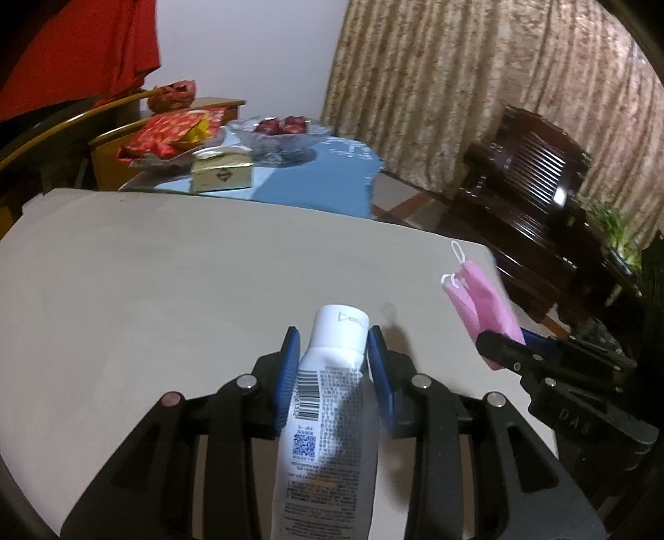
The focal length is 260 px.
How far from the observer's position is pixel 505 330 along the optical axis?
0.143m

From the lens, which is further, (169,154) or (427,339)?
(169,154)

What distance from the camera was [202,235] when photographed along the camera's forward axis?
0.337 m

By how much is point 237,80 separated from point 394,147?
1.378m

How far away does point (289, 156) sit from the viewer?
0.565 meters

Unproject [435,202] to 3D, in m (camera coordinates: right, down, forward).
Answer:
(0.782, -0.547, 1.834)

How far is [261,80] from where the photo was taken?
4.711 ft

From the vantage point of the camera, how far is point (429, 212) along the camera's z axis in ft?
5.481

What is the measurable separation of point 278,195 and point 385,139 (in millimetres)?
1898

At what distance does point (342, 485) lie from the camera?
0.062 m

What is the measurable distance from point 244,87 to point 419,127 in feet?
4.555

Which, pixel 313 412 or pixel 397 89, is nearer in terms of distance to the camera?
pixel 313 412

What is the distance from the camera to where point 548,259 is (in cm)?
91.4

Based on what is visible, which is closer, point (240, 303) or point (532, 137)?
point (240, 303)

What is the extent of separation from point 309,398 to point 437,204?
1.986 metres

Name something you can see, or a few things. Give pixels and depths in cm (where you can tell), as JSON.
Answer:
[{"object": "gold box", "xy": [222, 173], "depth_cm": 40.9}, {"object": "beige table", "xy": [166, 270], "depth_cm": 27.7}, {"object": "blue cloth", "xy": [299, 183], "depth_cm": 50.3}, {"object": "white tube", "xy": [328, 399], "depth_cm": 8.5}, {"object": "glass bowl", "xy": [282, 137]}, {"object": "pink mask", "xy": [482, 295], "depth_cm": 16.2}]

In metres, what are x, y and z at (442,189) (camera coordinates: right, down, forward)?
(0.898, -0.695, 1.917)

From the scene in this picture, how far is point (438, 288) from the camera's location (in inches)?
13.24
